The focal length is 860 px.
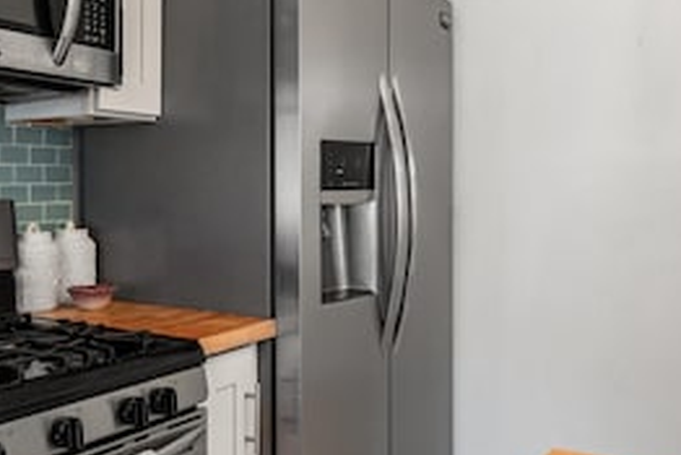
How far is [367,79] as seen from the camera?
2.30 meters

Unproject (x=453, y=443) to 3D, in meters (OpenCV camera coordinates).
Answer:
(0.36, 0.70, 2.93)

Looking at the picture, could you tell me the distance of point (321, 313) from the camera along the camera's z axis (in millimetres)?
2129

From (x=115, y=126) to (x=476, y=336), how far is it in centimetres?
136

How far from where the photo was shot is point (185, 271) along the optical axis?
2.21 meters

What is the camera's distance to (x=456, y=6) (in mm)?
2918

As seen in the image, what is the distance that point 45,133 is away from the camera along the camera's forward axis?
232cm

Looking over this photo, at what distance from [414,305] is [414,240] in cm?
20

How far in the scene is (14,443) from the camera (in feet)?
4.42

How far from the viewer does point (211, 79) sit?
2.14m

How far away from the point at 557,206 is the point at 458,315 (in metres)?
0.48

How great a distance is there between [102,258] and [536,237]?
1350 mm

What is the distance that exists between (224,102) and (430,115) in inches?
30.5

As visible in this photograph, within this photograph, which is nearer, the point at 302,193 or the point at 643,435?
the point at 302,193

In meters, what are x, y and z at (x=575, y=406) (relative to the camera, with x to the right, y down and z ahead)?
(0.70, 0.55, 2.79)

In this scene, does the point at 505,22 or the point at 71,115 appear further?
the point at 505,22

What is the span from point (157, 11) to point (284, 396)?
102 centimetres

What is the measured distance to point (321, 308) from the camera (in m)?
2.13

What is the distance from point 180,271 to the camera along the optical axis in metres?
2.22

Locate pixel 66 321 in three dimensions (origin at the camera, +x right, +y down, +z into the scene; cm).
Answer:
(-67, 23, 203)

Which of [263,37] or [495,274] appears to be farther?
[495,274]
